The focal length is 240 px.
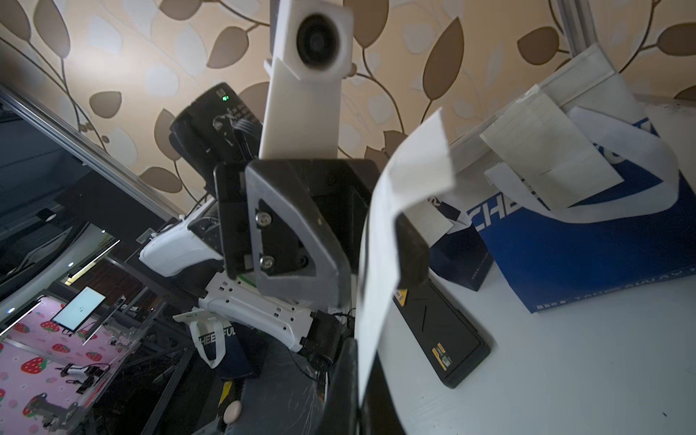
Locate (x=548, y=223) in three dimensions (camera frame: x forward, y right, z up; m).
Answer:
(0.305, 0.244, -0.013)

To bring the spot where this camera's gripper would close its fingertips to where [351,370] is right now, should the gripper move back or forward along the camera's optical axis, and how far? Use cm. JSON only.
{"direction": "back", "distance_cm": 1.7}

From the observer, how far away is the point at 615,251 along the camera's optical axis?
0.288m

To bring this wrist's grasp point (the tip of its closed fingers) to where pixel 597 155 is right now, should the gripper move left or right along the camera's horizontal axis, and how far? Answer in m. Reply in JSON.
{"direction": "right", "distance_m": 0.258}

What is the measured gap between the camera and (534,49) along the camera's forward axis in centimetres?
54.1

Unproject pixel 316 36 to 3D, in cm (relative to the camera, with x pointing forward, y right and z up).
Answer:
(14.0, -2.1, 9.5)

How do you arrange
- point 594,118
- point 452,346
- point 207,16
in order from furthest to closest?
point 207,16
point 452,346
point 594,118

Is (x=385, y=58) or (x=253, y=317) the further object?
(x=385, y=58)

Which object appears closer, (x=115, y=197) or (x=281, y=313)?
(x=281, y=313)

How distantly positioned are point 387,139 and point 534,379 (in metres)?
0.505

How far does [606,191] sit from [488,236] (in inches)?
4.98

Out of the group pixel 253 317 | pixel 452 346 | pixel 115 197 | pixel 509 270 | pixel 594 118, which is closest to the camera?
pixel 594 118

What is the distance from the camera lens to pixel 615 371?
276 mm

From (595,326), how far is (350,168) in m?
0.386

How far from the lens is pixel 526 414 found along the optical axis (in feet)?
0.998

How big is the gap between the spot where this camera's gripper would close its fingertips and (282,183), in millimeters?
77

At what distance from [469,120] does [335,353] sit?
592 mm

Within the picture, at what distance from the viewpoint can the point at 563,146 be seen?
0.268 m

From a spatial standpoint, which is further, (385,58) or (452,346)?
(385,58)

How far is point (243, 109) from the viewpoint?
8.38 inches

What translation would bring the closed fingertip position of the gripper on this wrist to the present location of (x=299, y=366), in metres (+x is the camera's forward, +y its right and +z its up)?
(0.551, -0.144, -0.331)

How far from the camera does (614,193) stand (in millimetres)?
264

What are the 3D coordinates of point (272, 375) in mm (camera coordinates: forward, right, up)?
(715, -241, -446)

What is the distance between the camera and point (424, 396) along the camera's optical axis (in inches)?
15.74

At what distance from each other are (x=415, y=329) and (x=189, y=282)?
1.351 feet

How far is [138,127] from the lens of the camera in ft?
1.923

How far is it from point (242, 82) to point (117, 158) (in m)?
0.390
